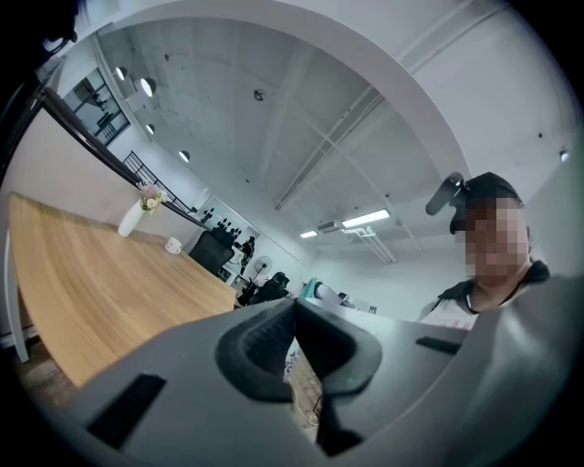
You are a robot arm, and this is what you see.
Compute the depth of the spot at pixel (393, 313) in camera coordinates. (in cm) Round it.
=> I'd say 218 centimetres.
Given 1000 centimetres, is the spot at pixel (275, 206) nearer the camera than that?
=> yes
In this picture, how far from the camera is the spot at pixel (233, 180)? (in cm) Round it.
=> The spot at pixel (233, 180) sits about 506 centimetres away.
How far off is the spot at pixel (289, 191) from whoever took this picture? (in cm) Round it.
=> About 434 centimetres.
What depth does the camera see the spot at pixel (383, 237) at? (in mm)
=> Somewhere near 3065 millimetres.
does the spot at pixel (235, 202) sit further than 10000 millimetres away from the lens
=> no
